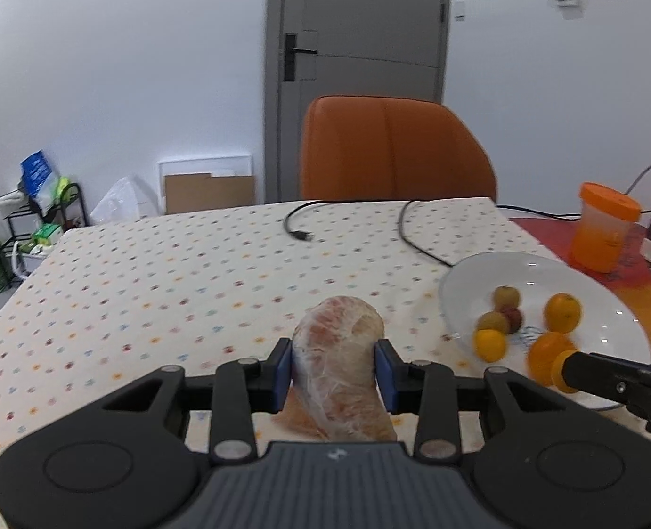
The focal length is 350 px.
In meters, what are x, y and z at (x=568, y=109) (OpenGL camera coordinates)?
(0.754, 0.486, -0.821)

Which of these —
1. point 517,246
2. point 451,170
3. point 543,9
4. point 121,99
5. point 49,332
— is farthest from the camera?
point 121,99

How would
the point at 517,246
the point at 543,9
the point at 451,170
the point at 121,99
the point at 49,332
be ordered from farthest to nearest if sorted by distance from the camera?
the point at 121,99
the point at 543,9
the point at 451,170
the point at 517,246
the point at 49,332

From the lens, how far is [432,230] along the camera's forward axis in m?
0.45

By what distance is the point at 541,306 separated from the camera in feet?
0.98

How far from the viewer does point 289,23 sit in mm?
1307

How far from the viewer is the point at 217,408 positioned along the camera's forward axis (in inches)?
2.96

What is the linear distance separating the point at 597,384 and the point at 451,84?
5.688 ft

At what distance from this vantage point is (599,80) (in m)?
0.66

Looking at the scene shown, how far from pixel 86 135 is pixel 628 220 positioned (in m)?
1.99

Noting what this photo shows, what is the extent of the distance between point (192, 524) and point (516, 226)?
1.805ft

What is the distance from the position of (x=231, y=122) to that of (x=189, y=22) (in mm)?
544

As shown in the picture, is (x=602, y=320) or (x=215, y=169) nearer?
(x=602, y=320)

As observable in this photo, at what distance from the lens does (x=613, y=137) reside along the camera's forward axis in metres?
0.67

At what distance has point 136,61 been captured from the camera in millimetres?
1260

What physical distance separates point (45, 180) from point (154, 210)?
2.090ft

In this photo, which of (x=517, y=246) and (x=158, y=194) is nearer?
(x=517, y=246)

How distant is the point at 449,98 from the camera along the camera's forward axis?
1532 millimetres

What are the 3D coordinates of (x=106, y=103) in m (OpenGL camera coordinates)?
(-1.063, 0.772, -1.323)

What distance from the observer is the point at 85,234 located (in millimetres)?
424

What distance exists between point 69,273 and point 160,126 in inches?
54.27

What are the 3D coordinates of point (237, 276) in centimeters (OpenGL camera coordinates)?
(-8.9, -1.2, -34.7)

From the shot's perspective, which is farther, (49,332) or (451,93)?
(451,93)
